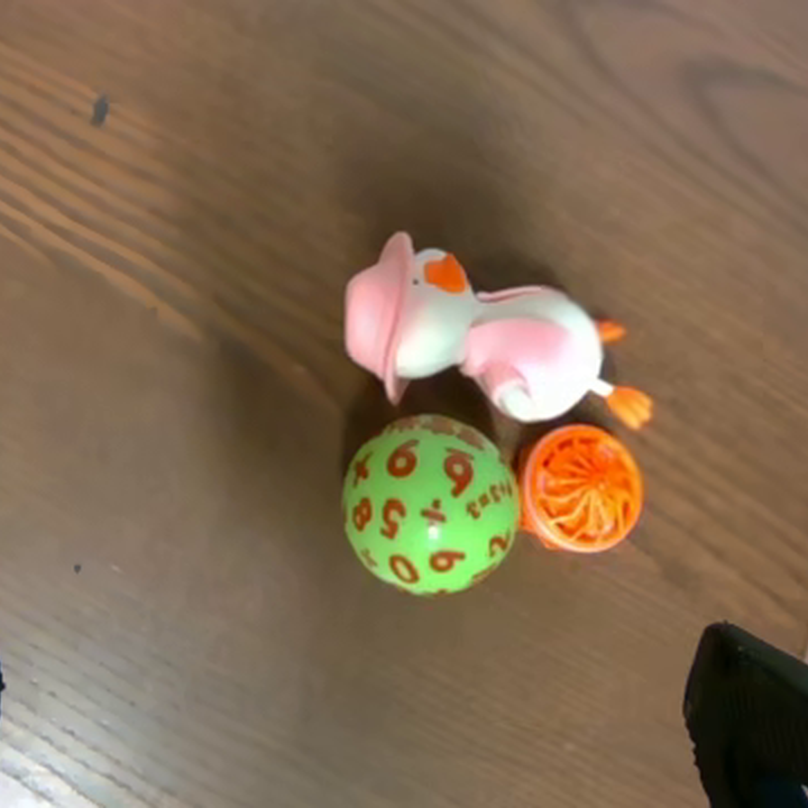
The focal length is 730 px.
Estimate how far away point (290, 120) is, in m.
0.336
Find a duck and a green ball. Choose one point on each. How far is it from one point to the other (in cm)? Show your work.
Duck: pixel (517, 335), depth ≈ 28.2 cm
Green ball: pixel (432, 503), depth ≈ 24.5 cm
Difference in the image plane ≈ 7.1 cm
Depth difference = 28.2 - 24.5 = 3.7 cm
Straight-line distance = √(difference in the image plane² + depth difference²) = √(7.1² + 3.7²) = 8.0 cm
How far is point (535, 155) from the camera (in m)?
0.356
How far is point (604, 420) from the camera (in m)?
0.335
